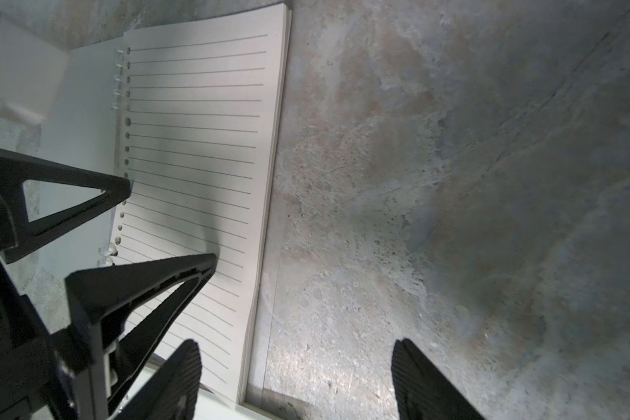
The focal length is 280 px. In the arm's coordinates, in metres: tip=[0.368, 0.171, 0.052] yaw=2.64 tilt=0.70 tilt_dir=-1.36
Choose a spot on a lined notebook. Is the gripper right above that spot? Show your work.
Lined notebook: pixel (202, 71)
Spot straight below the gripper: (341, 310)
Gap right in the image: about -0.093 m
Gap up in the image: about 0.133 m
Image right, in the arm's axes = (cos(yaw), sin(yaw)) = (cos(2.64), sin(2.64)) = (-0.877, 0.481)
Image up, in the arm's axes = (-sin(yaw), cos(yaw)) = (-0.481, -0.877)
Move = gap right * image right + gap up * image up = -0.093 * (-0.877, 0.481) + 0.133 * (-0.481, -0.877) = (0.018, -0.161) m
New position = tip + move = (0.368, 0.171) + (0.018, -0.161) = (0.386, 0.010) m
Length of the move = sqrt(0.018^2 + (-0.161)^2) = 0.162 m
Lined up (within 0.02 m)? 0.162 >= 0.02, so no
